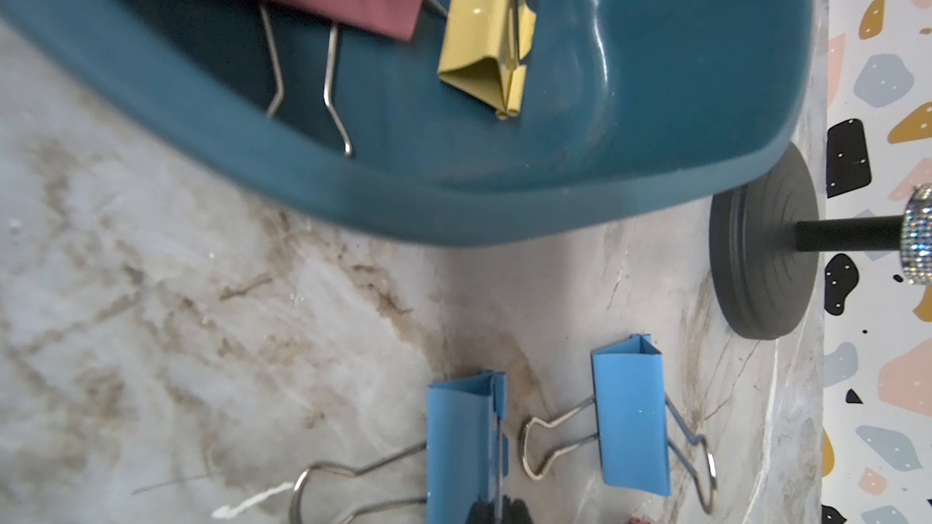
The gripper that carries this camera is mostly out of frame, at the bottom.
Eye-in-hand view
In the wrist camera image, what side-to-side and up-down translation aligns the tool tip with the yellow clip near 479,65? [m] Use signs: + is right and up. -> -0.007, 0.093
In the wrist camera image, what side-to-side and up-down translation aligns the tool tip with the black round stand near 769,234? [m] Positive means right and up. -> 0.142, 0.023
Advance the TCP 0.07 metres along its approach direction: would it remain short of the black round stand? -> Yes
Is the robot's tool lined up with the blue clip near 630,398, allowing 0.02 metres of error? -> No
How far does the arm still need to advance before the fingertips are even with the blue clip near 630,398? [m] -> 0.053
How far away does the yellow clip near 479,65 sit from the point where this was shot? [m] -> 0.110
